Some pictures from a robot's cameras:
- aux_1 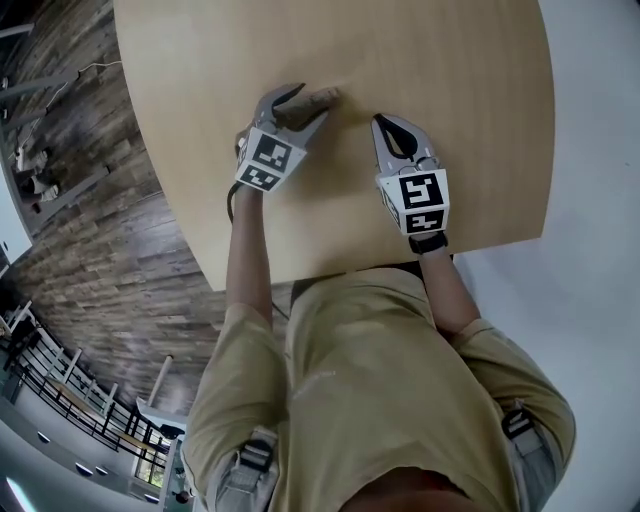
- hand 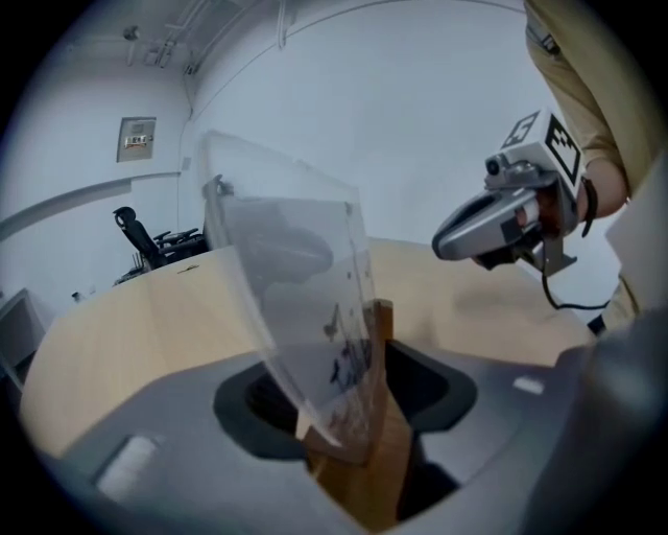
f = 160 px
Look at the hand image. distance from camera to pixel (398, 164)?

51.4 cm

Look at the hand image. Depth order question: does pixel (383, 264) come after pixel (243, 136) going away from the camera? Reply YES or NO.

NO

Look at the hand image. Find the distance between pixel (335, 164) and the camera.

61.7 cm

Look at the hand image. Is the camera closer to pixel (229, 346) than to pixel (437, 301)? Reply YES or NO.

YES

